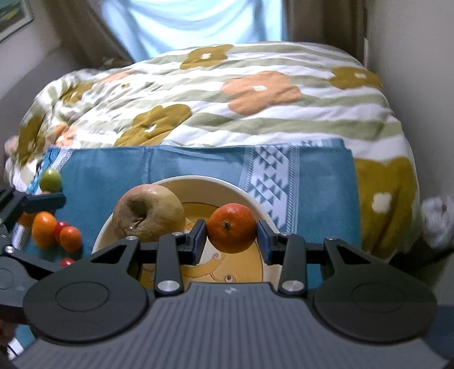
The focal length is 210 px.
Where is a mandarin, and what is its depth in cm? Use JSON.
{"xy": [232, 228], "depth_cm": 12.8}
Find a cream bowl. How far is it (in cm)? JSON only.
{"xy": [227, 193], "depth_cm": 21.9}
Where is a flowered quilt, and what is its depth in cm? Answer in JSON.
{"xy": [227, 94], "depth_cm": 72.7}
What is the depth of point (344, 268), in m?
0.06
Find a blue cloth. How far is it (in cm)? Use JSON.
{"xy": [184, 164], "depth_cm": 29.7}
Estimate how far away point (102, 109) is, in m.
0.91
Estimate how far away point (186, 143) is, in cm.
61.3
